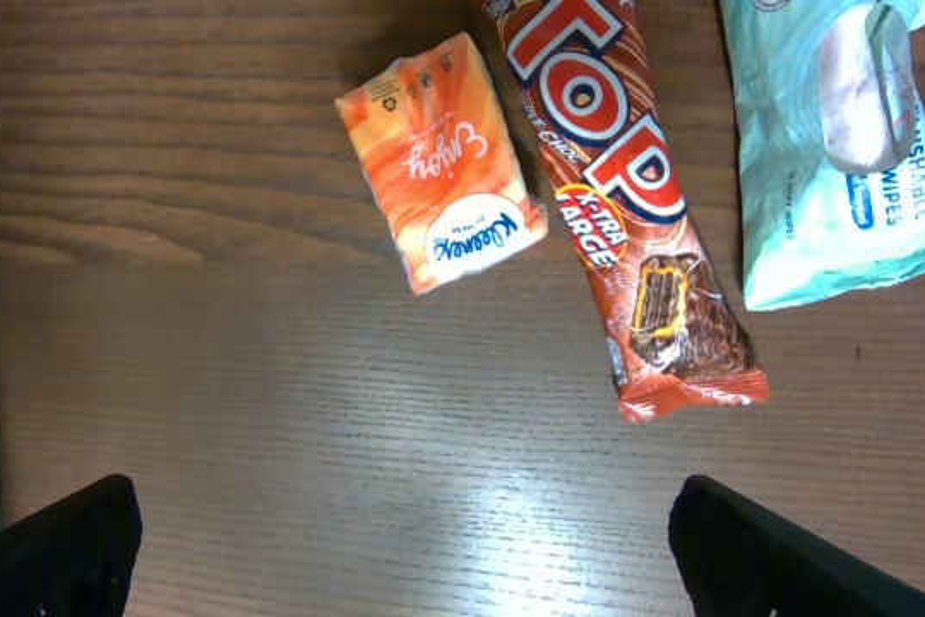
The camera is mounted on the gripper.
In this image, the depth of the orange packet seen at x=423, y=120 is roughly 183 mm.
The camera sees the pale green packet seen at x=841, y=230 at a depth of 165 mm.
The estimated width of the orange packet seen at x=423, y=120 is 48 mm.
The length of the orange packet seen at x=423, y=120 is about 74 mm.
